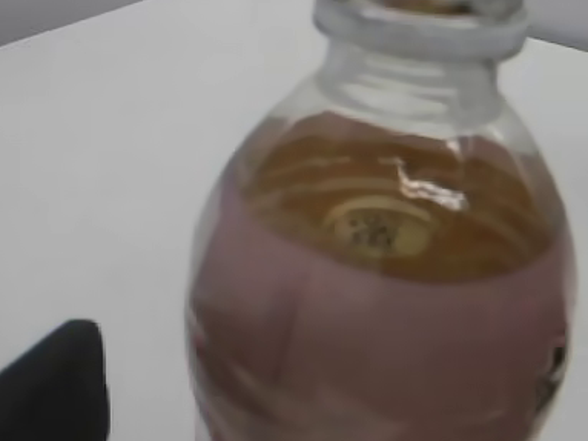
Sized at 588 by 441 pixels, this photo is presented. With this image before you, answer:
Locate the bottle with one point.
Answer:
[381,344]

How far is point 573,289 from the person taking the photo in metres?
0.336

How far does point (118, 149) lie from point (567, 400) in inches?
10.42

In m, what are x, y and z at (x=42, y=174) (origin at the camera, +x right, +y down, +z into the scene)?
(-0.130, -0.024, 0.402)

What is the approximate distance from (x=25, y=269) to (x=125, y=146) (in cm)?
10.9

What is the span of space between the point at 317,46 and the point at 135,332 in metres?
0.313

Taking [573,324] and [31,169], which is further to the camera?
[31,169]

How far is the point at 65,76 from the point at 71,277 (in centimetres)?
20.6

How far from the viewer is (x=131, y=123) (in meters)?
0.450

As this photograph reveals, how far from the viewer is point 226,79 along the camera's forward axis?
1.654ft

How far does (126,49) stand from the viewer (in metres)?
0.536

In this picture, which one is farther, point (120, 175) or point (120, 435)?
point (120, 175)

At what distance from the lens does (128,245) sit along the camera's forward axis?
35.6cm

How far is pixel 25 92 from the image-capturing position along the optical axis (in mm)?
474

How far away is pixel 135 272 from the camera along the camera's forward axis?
34.0cm

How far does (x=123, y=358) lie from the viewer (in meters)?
0.297

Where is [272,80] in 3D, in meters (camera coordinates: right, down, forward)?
(-0.015, -0.095, 0.508)

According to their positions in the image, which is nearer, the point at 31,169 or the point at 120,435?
the point at 120,435
